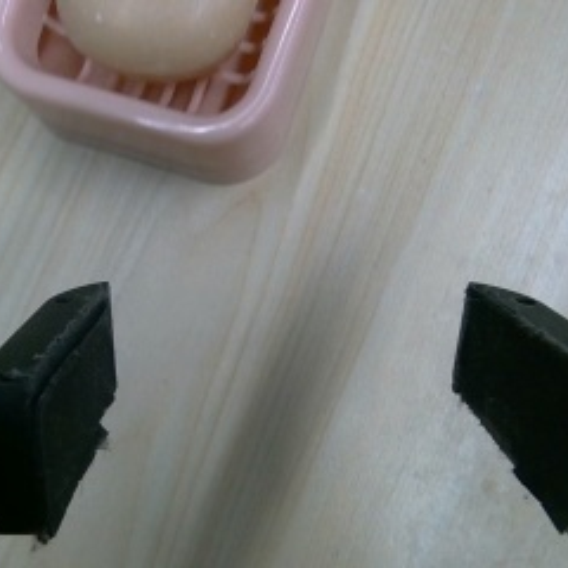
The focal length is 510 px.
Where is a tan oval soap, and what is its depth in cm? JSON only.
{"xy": [152, 39], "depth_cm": 12.7}
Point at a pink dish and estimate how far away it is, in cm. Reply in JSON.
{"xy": [204, 126], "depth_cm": 13.0}
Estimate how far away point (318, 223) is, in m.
0.16
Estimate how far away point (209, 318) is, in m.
0.16
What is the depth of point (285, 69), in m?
0.13
